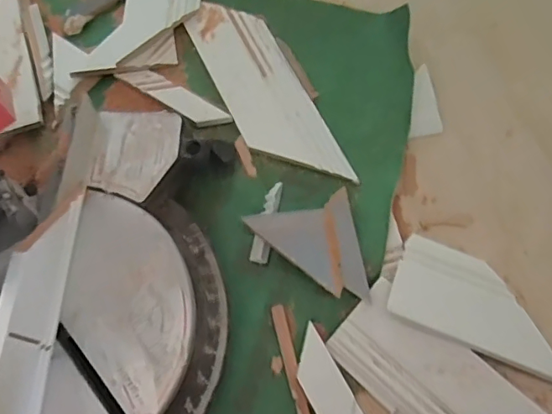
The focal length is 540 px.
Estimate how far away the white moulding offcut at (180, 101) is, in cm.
68.6
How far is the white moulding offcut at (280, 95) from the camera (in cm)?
68.2
